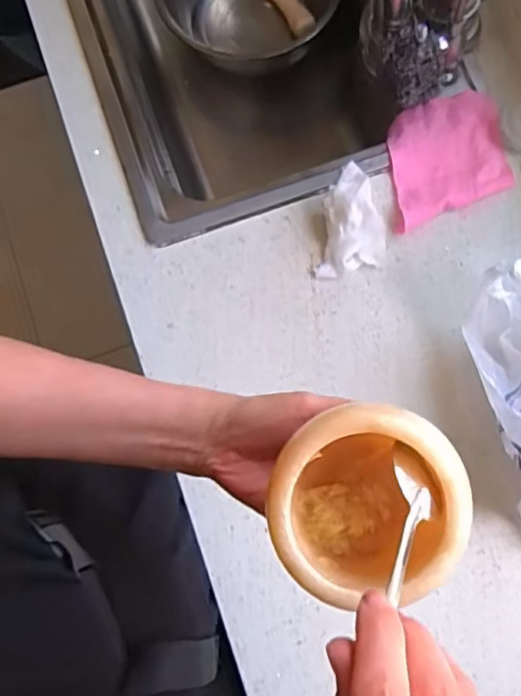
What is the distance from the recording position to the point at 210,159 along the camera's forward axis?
1.130m

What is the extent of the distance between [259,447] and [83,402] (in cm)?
11.7

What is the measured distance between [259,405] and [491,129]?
51.4cm

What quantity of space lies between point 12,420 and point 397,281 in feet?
1.429

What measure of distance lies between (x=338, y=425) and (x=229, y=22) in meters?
0.957

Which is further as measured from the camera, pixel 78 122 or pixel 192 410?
pixel 78 122

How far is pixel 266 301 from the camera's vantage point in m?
0.701

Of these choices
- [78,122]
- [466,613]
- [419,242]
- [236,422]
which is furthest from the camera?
[78,122]

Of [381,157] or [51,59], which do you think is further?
[51,59]

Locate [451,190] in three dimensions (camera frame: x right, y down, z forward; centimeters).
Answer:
(22.7, -18.4, 69.2)

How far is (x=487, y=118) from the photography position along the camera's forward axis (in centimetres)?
70.6

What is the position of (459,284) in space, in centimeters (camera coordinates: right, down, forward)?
(23.1, -7.2, 67.2)

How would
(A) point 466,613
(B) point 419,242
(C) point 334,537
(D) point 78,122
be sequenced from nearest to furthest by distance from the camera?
1. (C) point 334,537
2. (A) point 466,613
3. (B) point 419,242
4. (D) point 78,122

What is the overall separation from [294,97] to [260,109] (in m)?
0.067

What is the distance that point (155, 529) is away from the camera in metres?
0.529

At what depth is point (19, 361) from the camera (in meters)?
0.413

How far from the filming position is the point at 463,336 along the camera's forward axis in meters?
0.622

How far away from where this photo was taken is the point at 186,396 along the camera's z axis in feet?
1.352

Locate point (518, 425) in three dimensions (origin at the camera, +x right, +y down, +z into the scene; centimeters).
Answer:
(24.5, 7.3, 54.3)

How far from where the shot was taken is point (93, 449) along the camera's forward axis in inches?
16.23

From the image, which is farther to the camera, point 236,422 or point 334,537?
point 236,422

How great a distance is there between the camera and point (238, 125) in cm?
107.2

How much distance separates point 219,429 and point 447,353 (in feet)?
1.161
